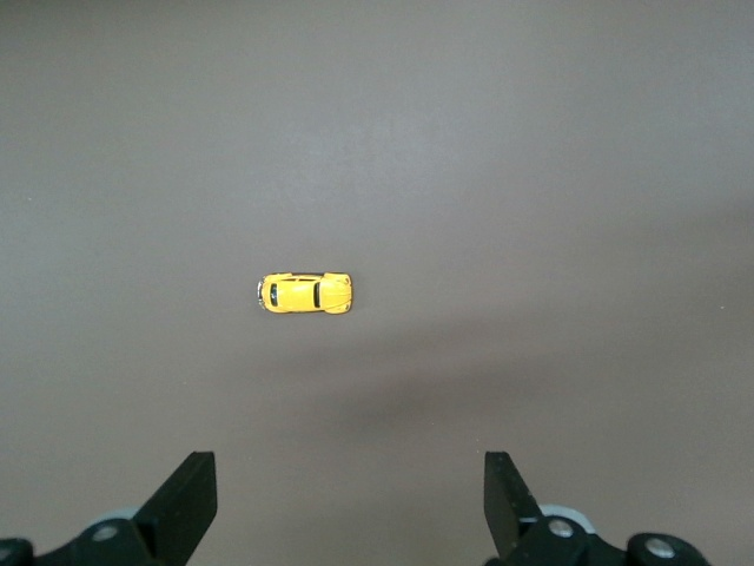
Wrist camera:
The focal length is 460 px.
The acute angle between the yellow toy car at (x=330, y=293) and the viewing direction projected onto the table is 88°.
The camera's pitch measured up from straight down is 7°.
